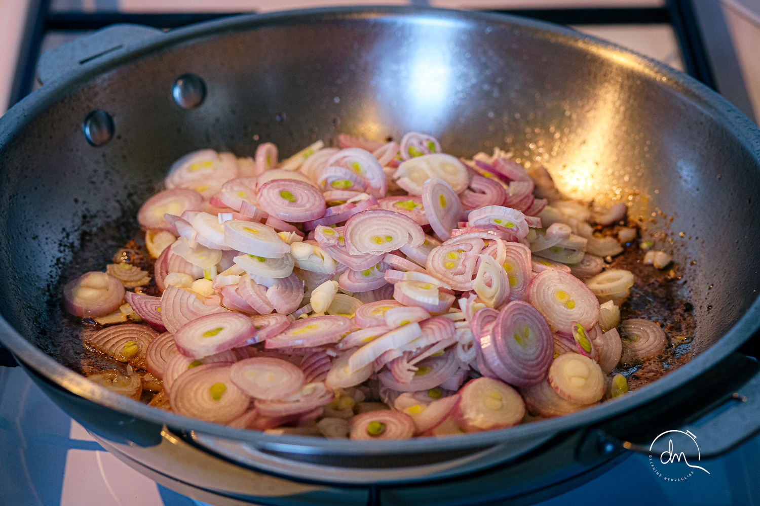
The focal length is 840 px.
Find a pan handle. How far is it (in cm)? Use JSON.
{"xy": [90, 49], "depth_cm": 37.9}
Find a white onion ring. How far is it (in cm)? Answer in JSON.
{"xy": [311, 332], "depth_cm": 29.1}
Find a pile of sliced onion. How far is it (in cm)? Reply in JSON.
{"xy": [365, 291], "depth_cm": 32.2}
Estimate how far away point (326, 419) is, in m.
0.275
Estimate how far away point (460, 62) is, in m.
0.404
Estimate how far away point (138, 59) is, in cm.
36.9
